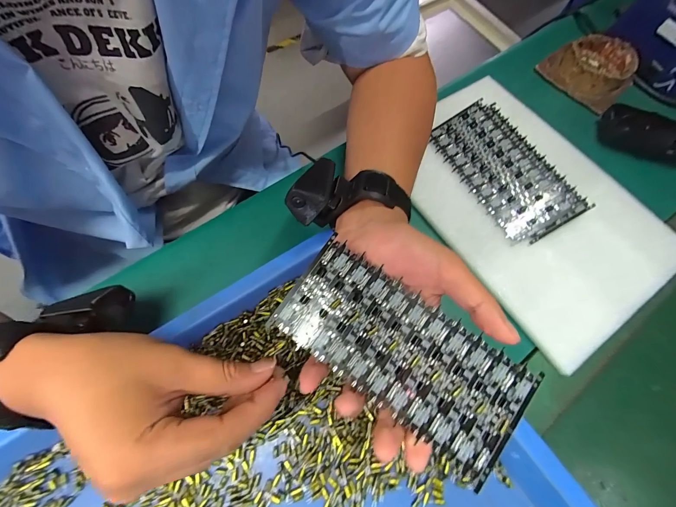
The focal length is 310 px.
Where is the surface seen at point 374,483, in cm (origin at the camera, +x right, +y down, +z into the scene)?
(2.9, 18.2, 24.3)

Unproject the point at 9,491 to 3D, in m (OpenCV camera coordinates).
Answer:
(-0.253, 0.183, 0.236)

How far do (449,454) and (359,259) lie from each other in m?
0.135

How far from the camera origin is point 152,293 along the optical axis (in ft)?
1.010

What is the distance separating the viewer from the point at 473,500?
0.245 meters

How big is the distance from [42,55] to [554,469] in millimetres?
476

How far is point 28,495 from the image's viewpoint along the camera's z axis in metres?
0.236

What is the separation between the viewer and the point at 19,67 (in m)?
0.193

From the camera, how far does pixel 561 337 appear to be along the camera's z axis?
1.144 feet

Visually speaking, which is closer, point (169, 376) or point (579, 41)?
point (169, 376)

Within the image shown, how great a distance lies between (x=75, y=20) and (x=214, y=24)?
0.089 meters

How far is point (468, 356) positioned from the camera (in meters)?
0.201

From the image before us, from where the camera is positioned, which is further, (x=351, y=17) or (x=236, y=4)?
(x=351, y=17)

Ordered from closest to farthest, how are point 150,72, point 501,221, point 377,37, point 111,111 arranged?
point 150,72 < point 111,111 < point 377,37 < point 501,221

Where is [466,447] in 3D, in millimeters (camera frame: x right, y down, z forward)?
(79, 120, 189)

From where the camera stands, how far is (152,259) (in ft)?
1.049

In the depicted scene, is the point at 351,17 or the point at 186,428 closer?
the point at 186,428

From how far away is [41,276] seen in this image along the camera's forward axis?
0.359 metres

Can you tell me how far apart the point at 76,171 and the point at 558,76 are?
578 mm

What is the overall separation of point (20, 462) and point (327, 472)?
240 millimetres

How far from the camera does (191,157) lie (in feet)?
1.093

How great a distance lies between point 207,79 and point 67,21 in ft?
0.288

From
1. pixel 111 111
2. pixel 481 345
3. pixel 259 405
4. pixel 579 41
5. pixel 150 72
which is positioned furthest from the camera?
pixel 579 41
